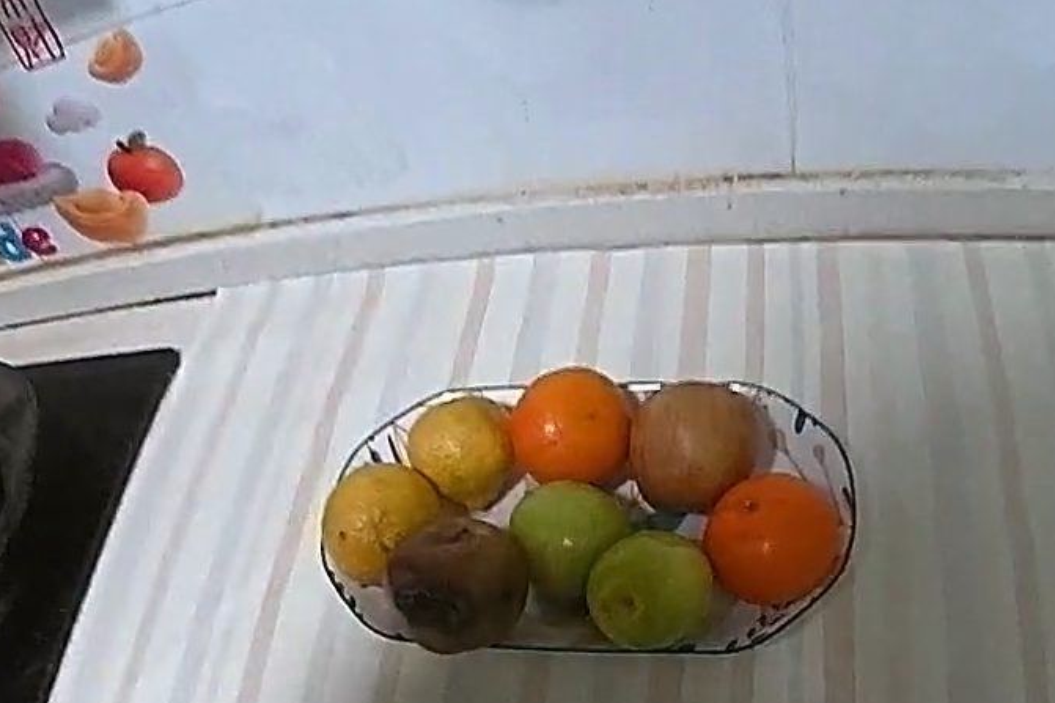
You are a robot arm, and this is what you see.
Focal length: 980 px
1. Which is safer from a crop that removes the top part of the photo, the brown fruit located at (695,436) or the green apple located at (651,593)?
the green apple
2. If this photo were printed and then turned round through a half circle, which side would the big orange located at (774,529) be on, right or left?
left
